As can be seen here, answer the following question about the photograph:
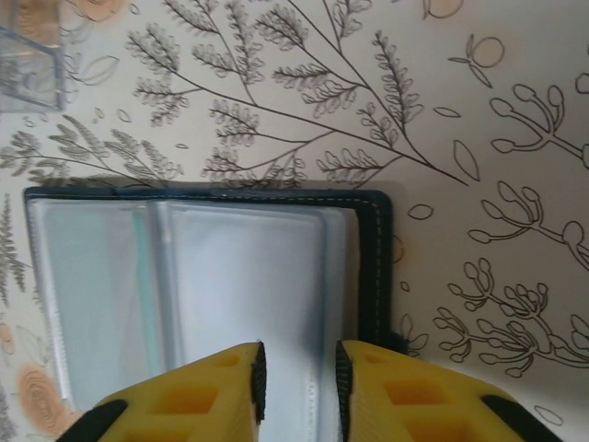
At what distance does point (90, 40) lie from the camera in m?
0.14

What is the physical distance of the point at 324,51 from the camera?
0.329ft

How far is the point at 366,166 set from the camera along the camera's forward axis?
0.10m

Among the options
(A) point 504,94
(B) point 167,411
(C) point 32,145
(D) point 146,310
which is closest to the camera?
(B) point 167,411

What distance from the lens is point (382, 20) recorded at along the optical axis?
9.3 cm

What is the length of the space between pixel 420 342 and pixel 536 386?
30 mm

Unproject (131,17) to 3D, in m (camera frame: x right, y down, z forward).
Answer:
(-0.059, -0.072, 0.125)

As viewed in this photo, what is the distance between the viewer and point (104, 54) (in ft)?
0.44

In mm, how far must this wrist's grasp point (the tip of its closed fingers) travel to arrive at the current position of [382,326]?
27

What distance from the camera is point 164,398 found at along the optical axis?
6.5cm

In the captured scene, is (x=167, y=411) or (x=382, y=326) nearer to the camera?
(x=167, y=411)

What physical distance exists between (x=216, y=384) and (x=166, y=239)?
0.07m

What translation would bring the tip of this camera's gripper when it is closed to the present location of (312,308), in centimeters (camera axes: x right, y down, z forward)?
(0.3, -1.0, 1.2)

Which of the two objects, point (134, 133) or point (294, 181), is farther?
point (134, 133)

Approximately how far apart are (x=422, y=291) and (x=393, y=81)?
5.8 cm

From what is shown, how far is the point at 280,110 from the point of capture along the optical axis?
0.11 m

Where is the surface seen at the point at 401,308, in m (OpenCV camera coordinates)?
(0.030, 0.025, 0.103)

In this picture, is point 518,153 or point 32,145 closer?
point 518,153

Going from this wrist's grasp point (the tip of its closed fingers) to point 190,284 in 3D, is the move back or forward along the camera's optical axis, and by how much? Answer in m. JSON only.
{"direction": "forward", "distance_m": 0.029}

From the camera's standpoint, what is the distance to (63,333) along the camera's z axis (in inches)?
6.15

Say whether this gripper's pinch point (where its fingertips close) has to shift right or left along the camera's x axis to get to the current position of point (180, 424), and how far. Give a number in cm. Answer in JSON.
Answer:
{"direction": "left", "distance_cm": 2.0}

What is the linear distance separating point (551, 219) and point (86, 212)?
0.15 m

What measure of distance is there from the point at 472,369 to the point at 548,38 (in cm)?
8.4

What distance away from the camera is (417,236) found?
0.10 m

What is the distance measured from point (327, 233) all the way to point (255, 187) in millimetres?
31

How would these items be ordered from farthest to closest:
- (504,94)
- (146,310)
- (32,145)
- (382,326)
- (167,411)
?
(32,145) → (146,310) → (382,326) → (504,94) → (167,411)

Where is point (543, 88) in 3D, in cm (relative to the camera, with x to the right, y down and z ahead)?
(5.7, -3.0, 8.2)
